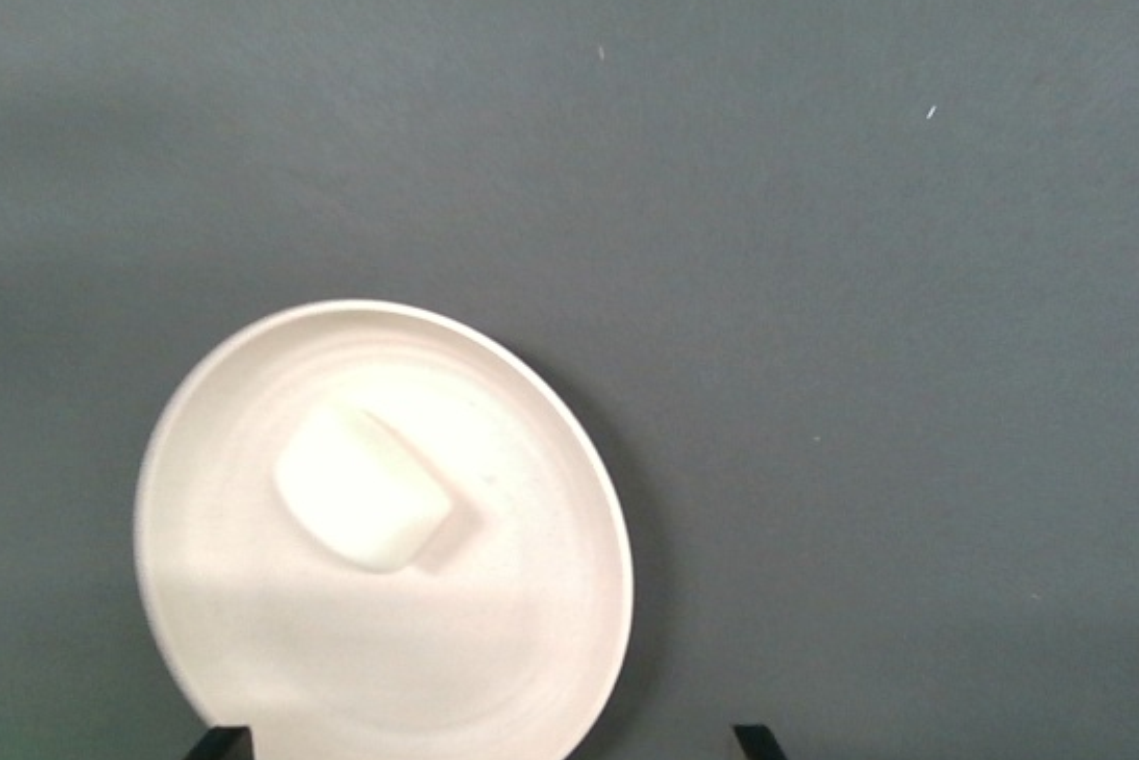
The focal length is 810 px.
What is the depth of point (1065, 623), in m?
0.272
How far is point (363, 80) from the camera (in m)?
0.296
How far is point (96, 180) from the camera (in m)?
0.326
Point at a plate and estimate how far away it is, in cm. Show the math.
Pixel: (377, 686)
Edges: (185, 380), (580, 738)
Size in the image = √((580 - 185)² + (738 - 380)²) = 533 px
Physical size ≈ 19.7 cm
Depth = focal length · physical size / size in the image = 810 · 19.7 / 533 = 29.9 cm
